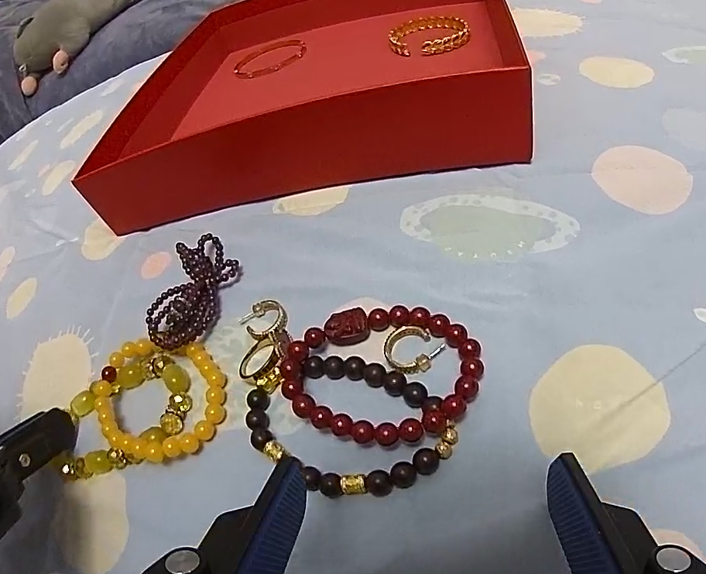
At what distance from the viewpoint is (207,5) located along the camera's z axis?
2.772ft

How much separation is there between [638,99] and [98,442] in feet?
1.062

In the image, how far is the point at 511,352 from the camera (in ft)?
0.507

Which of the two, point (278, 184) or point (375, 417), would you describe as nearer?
point (375, 417)

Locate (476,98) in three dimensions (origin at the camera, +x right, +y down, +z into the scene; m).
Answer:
(0.048, -0.079, 0.183)

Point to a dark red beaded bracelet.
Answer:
(392, 369)

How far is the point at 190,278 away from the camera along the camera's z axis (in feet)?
0.710

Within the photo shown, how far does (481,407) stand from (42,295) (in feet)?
0.917

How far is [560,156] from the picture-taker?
0.206 metres

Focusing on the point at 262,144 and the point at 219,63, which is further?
the point at 219,63

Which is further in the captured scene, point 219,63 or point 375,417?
point 219,63

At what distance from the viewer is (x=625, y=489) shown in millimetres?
114

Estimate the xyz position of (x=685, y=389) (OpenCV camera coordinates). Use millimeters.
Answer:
(107, 31, 126)

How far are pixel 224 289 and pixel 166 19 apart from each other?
946 mm

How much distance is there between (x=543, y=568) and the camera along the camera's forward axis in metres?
0.110

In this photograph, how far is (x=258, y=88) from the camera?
0.336m

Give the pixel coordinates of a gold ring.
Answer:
(262,358)

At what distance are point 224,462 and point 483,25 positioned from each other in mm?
333

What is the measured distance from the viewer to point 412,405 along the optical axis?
0.153 m
